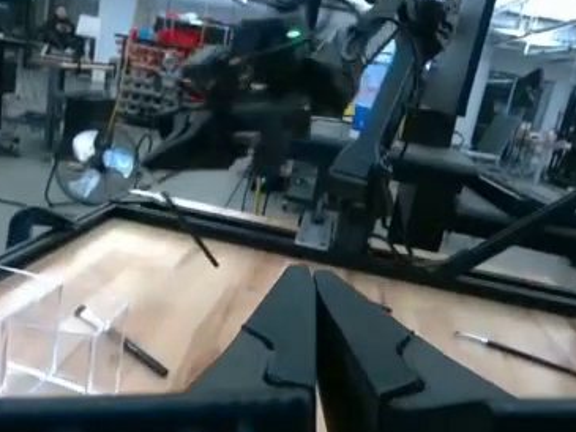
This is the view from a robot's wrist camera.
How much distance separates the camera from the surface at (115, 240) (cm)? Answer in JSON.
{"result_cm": 50.8}

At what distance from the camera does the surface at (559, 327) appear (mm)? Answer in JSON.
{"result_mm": 523}

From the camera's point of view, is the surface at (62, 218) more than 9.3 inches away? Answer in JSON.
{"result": true}

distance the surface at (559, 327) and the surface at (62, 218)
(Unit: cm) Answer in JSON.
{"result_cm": 51.2}

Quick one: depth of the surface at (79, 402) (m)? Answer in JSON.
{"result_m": 0.036}

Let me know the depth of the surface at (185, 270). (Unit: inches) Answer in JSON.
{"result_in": 18.9}

